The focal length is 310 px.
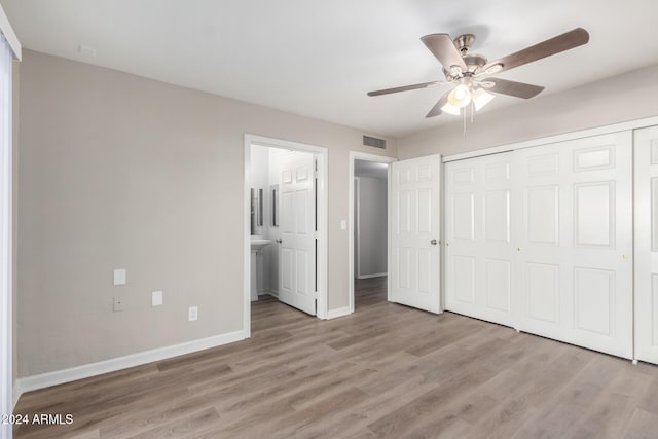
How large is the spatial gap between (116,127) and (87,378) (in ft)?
6.73

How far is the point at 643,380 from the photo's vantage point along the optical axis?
2.42 meters

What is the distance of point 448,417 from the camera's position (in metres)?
1.99

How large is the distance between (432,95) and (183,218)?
2.74m

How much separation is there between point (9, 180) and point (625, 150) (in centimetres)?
452

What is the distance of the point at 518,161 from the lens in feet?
11.4

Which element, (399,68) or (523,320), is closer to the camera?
(399,68)

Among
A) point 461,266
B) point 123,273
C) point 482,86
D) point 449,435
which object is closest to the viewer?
point 449,435

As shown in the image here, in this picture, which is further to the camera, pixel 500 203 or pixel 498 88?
pixel 500 203

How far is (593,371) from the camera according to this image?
2.57 metres

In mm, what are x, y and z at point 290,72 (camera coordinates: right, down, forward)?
(-335, -1276, 2709)

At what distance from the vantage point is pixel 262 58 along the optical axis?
2.47 m

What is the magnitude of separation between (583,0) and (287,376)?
3.20m

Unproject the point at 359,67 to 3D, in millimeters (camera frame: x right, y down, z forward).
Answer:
(254, -1273, 2611)

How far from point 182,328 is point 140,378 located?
544 millimetres

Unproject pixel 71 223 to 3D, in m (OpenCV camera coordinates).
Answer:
(-2.03, 0.03, 2.46)

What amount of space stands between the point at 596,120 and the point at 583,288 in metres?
1.60

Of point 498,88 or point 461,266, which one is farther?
point 461,266

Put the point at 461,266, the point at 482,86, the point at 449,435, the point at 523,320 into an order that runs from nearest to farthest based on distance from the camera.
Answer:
the point at 449,435, the point at 482,86, the point at 523,320, the point at 461,266

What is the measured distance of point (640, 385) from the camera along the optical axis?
2359mm

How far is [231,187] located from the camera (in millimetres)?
3250

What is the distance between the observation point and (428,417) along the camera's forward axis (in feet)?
6.53

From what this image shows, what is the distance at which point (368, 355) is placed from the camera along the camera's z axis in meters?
2.90
